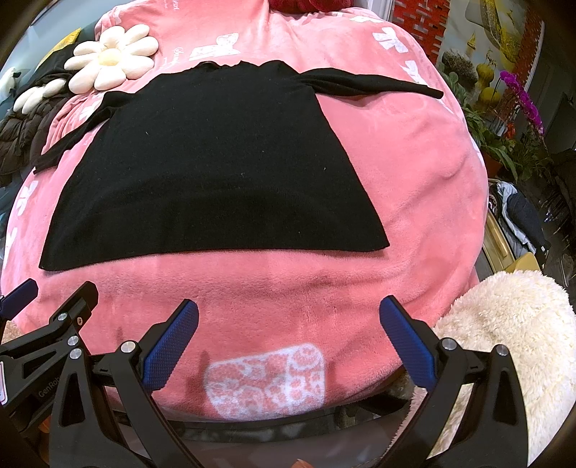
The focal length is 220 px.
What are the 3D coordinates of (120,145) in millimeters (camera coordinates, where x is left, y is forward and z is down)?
(217, 204, -116)

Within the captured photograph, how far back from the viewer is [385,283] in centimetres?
16.7

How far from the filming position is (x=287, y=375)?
129 millimetres

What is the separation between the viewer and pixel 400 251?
7.20 inches

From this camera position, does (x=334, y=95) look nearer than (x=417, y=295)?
No

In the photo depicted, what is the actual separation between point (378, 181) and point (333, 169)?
0.210ft

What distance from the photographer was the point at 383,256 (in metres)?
0.18

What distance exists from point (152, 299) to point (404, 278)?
0.21 metres

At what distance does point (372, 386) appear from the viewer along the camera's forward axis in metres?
0.13

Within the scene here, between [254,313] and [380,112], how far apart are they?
406 mm

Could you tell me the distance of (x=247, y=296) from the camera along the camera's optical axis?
0.15 meters

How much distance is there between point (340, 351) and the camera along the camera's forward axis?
0.14 metres

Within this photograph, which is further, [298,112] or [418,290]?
[298,112]

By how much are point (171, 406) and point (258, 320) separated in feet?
0.32

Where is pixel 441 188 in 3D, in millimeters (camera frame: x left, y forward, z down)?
(-201, 243, -65)

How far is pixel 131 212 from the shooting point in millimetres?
166

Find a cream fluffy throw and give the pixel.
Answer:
(504, 334)

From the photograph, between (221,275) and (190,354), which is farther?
(221,275)
